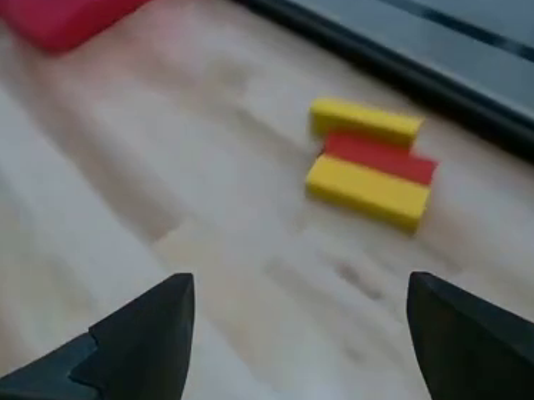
Relative to the yellow block seen at (344, 183), is a rightward gripper move in the camera view a move toward or away from it? toward
The small red rectangular block seen at (351, 147) should sit in the middle of the final image. Adding canvas is not allowed, only trimming: which side, left or right? left
